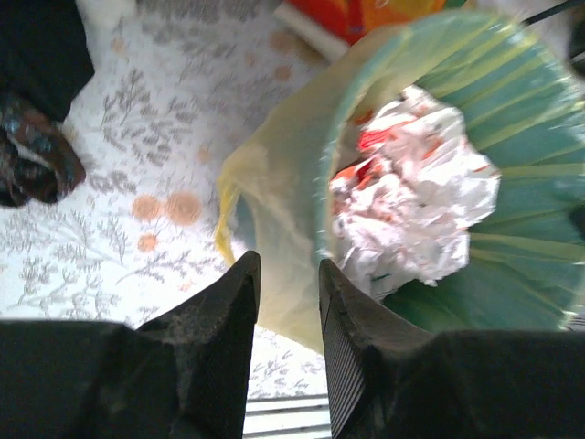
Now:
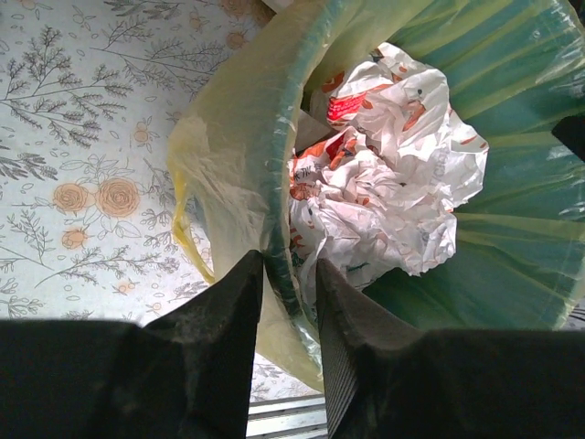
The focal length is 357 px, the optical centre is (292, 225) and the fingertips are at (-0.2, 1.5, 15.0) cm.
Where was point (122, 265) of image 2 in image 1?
[185, 267]
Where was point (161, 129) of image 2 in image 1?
[219, 150]
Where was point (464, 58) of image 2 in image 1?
[478, 99]
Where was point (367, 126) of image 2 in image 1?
[392, 154]
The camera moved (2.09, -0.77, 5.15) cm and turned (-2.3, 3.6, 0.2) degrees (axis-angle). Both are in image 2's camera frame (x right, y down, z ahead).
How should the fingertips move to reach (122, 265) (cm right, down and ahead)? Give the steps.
Match in image 1: (185, 267)
Lens distortion: small
Without the rotation = (185, 267) rotated by (2.3, -3.6, -0.2) degrees = (161, 254)
Parallax in x = 161 - 122 = 39 px
Pixels from centre = 161 - 292 = -131 px
Depth = (focal length * move right - pixels from centre * move ahead) / parallax = (357 * 2.09 - (-131) * 5.15) / 39 = (746.13 - (-674.65)) / 39 = 1420.78 / 39 = 36.4 cm
Right of the camera ≈ -17.5 cm
Down from the camera ≈ 4.2 cm
From the fingertips = (right, down, depth) - fingertips = (-17.5, 4.2, 36.4) - (-0.2, 1.5, 15.0) = (-17.3, 2.7, 21.4) cm
Is that point where the fingertips would close? no
